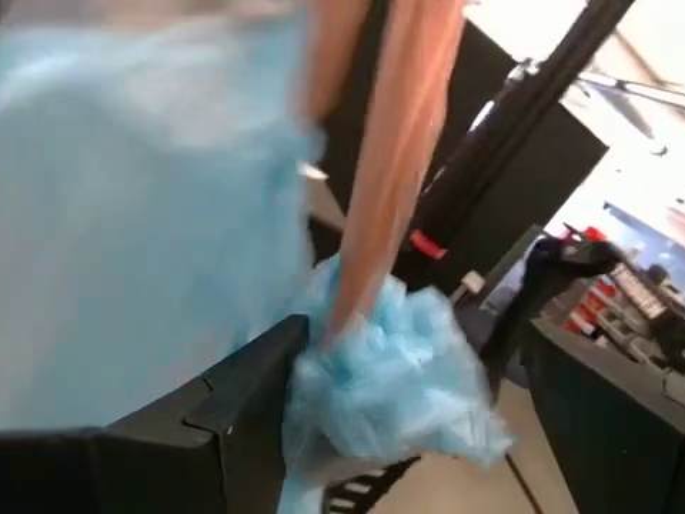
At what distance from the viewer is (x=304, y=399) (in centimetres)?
9.5

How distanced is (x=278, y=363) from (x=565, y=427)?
5.5cm

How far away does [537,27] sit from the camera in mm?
3025

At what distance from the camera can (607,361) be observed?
7.7cm

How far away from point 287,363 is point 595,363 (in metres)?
0.06

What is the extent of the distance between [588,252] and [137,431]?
1.883ft

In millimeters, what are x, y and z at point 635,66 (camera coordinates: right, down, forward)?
(2352, -1530, 3515)

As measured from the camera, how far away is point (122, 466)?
1.64 inches

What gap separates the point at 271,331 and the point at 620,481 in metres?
0.07

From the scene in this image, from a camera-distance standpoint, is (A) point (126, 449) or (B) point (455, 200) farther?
(B) point (455, 200)

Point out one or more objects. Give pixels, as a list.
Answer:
- pinkish strip [397, 157]

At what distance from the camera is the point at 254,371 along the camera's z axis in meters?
0.08

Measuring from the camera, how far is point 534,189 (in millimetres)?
2537

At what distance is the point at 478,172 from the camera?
511 mm

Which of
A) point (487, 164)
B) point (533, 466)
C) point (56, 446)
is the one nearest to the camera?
point (56, 446)

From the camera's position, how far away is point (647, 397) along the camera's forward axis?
64 mm

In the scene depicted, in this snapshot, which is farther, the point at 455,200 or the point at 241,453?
the point at 455,200

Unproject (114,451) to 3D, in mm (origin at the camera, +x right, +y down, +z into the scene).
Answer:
(-19, 17, 41)
